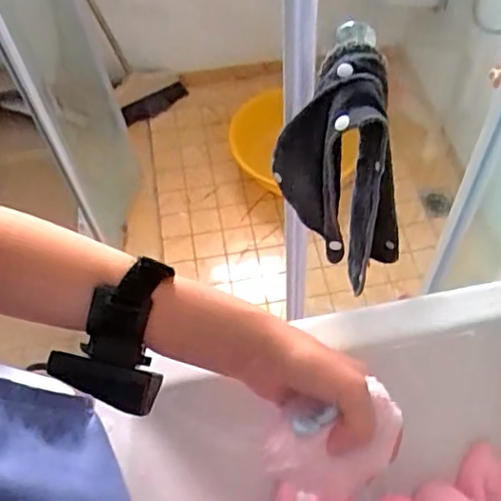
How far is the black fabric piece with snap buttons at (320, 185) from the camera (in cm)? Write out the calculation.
Opposite edges: (338, 46), (356, 296)
True size ≈ 23.3 cm
Size in the image = √((356 − 338)² + (296 − 46)²) = 251 px
Focal length ≈ 600 px
Distance from the camera = focal length × true size ÷ size in the image = 600 × 23.3 ÷ 251 = 55.7 cm
